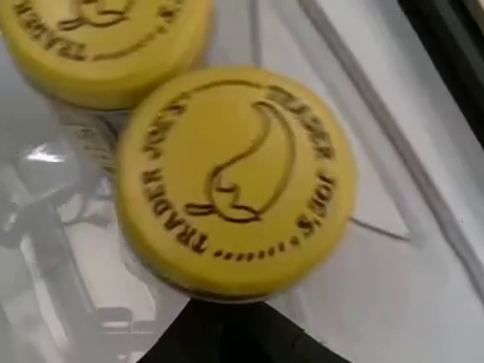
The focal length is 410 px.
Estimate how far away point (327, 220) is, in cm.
7.6
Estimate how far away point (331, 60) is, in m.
0.21
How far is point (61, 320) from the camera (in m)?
0.19
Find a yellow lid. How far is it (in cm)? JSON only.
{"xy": [235, 178], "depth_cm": 7.7}
